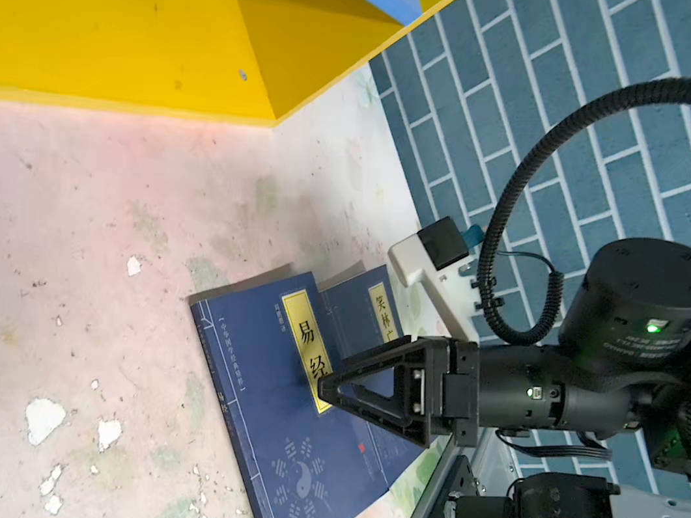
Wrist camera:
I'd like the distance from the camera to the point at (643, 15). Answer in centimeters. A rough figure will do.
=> 66 centimeters
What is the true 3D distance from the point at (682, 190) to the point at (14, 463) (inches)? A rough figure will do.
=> 30 inches
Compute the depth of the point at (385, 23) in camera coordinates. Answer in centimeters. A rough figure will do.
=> 37 centimeters
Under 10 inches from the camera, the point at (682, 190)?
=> No
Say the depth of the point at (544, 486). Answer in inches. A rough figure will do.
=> 18 inches
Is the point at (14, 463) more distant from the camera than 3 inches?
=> Yes
